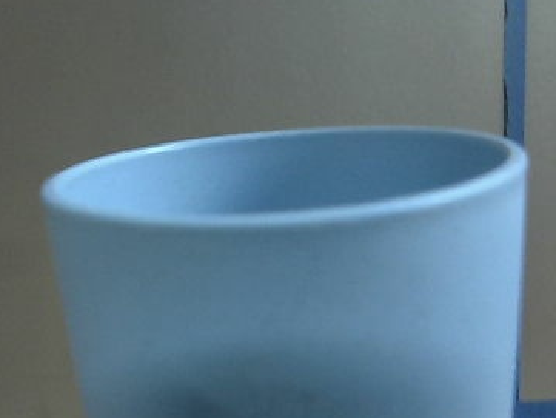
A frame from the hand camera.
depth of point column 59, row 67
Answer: 20.3 cm.
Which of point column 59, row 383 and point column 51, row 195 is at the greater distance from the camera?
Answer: Point column 59, row 383.
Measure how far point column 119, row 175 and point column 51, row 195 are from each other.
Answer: 1.9 cm.
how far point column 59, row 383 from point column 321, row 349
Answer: 12.5 cm.
